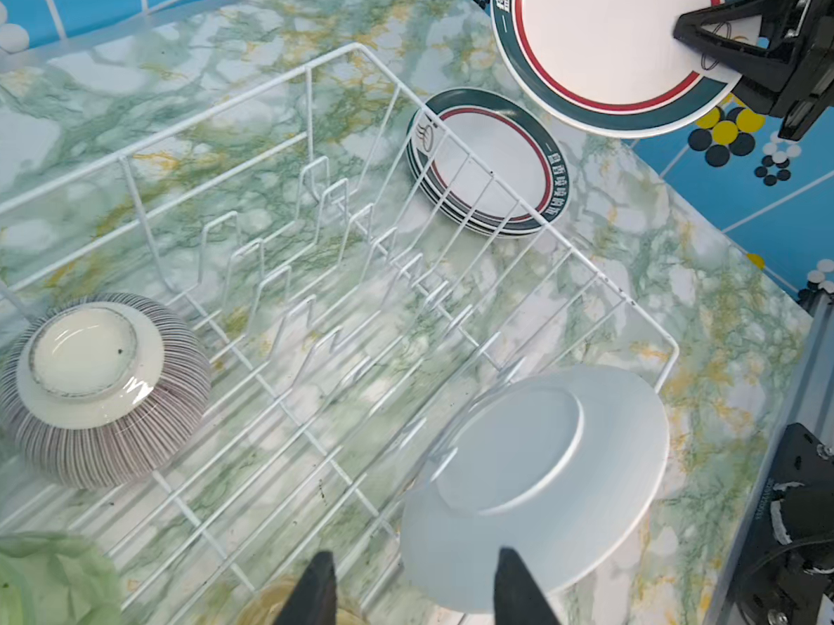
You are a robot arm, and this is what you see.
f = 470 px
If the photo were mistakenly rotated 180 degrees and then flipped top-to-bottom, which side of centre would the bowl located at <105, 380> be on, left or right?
right
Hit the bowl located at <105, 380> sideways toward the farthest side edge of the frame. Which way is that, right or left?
right
